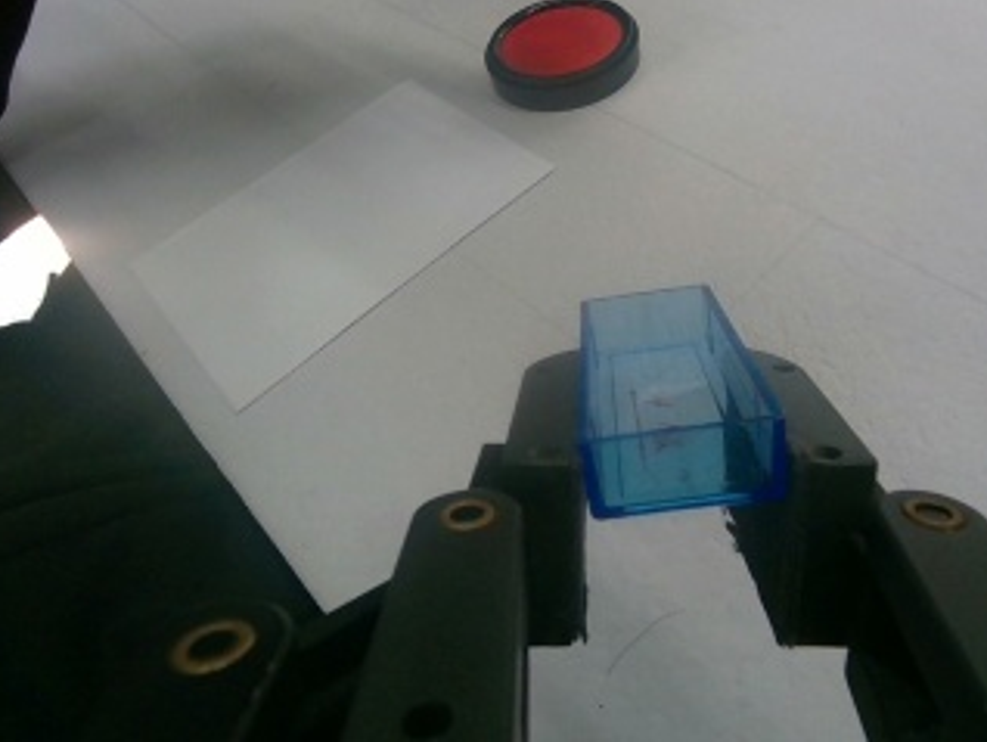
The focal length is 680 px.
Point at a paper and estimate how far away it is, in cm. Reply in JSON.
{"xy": [296, 256], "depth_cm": 26.4}
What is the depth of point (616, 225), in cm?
24.7
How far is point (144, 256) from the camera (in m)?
0.277
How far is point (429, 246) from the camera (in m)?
0.256
